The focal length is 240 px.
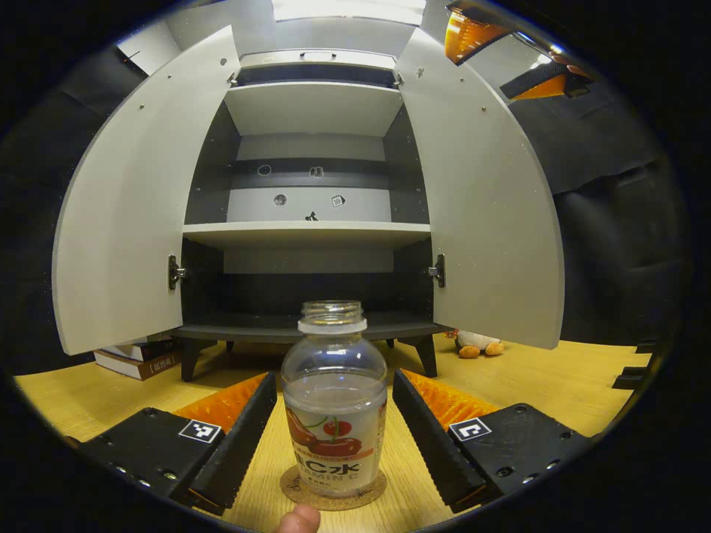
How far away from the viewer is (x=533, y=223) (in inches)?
7.55

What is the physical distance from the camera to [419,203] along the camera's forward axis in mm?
475

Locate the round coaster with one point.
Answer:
(334,503)

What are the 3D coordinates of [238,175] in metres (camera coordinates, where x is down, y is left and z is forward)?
(-0.308, 0.342, 0.602)

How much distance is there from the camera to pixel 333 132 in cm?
65.1

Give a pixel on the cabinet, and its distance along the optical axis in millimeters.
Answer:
[305, 235], 424 millimeters

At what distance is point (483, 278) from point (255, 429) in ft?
0.994

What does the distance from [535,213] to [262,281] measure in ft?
1.967

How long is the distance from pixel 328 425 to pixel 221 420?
0.175ft

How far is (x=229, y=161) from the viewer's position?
1.822ft

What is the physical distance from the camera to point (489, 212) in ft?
0.865

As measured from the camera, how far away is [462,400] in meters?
0.098

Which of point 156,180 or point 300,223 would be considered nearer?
point 156,180

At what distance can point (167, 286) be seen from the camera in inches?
11.09

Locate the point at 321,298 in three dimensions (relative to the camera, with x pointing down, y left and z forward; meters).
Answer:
(0.097, 0.091, 0.625)

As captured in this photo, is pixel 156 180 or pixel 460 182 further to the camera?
pixel 460 182

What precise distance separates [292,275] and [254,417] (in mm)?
533

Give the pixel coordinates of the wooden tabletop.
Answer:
[550, 385]

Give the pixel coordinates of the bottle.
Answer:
[335,410]

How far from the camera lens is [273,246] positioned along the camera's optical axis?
53.9 cm
